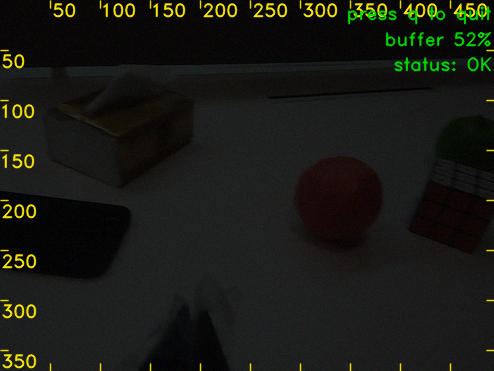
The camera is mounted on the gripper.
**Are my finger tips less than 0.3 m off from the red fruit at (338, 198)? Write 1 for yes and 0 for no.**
1

